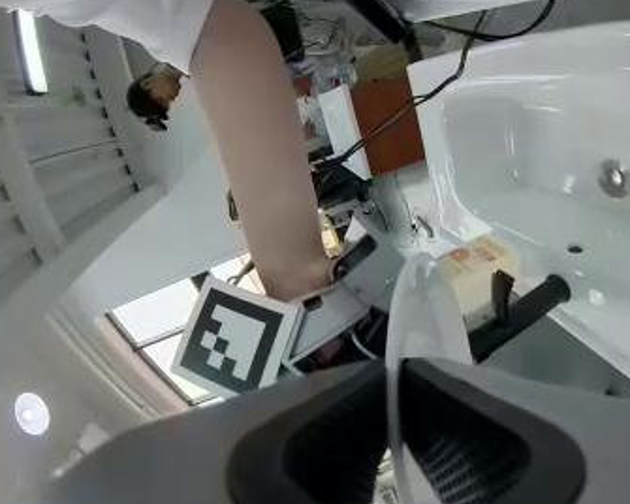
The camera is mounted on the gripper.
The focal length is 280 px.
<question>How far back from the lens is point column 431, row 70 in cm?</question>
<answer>40.6 cm</answer>
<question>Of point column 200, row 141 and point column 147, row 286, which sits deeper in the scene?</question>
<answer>Point column 147, row 286</answer>
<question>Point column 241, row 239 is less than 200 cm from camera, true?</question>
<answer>No</answer>
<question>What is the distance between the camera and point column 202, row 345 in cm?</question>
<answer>16.7 cm</answer>
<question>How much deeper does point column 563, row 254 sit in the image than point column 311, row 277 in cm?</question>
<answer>8.5 cm</answer>
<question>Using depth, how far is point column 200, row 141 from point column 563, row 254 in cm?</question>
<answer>373.0 cm</answer>
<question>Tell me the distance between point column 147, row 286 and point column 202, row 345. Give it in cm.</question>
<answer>447.4 cm</answer>
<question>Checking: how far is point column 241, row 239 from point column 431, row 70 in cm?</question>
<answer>367.8 cm</answer>
